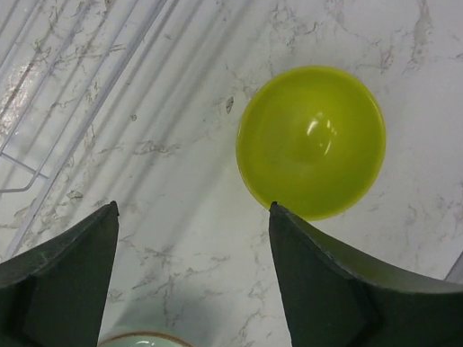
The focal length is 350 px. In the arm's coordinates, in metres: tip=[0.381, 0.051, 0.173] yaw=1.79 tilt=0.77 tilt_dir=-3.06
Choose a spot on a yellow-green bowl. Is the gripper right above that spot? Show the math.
Yellow-green bowl: pixel (311, 140)
Where the gripper would land: (171, 170)
Error right in the image: about 0.117 m
Error up in the image: about 0.024 m
Image right, in the arm's axes = (cos(yaw), sin(yaw)) = (cos(1.79), sin(1.79)) = (-0.217, 0.976)
Image up, in the arm's axes = (-sin(yaw), cos(yaw)) = (-0.976, -0.217)
Move = error right * image right + error up * image up = 0.117 * (-0.217, 0.976) + 0.024 * (-0.976, -0.217) = (-0.049, 0.109) m
New position = tip + move = (0.381, 0.051) + (-0.049, 0.109) = (0.332, 0.160) m
Distance to move = sqrt((-0.049)^2 + 0.109^2) = 0.120 m
Lined up (within 0.02 m)? 0.120 >= 0.02, so no
